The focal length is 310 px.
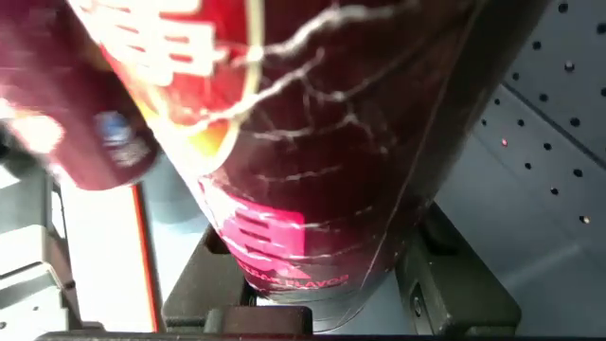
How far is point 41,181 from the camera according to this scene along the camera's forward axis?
421mm

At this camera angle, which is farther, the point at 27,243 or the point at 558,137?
the point at 27,243

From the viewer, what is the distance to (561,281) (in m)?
0.217

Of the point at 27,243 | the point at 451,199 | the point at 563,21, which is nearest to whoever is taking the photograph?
the point at 563,21

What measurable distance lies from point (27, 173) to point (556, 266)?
603 mm

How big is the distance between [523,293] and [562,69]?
6.20 inches

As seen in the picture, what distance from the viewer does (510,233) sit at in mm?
237

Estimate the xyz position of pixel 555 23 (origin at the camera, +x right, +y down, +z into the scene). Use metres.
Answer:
(0.170, -0.098, 0.207)

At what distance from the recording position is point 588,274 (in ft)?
0.712

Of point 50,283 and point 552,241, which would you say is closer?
point 552,241

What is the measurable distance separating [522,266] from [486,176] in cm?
7.9

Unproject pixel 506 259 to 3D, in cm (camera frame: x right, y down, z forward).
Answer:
(15.0, 6.7, 22.8)

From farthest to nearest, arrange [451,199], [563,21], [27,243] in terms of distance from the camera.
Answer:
[27,243]
[451,199]
[563,21]

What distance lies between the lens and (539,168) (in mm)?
246

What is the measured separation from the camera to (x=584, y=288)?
0.699 feet

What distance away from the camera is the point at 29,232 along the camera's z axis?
1.234ft

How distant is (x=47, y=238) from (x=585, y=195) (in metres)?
0.548

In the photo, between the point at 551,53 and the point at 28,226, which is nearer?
the point at 551,53

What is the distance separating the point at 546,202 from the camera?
243mm

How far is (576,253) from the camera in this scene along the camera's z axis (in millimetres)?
225

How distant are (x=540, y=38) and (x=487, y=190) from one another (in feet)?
0.393

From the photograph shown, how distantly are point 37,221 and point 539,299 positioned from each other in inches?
20.80

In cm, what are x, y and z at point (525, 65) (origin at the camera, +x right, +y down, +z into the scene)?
(17.0, -7.9, 23.6)
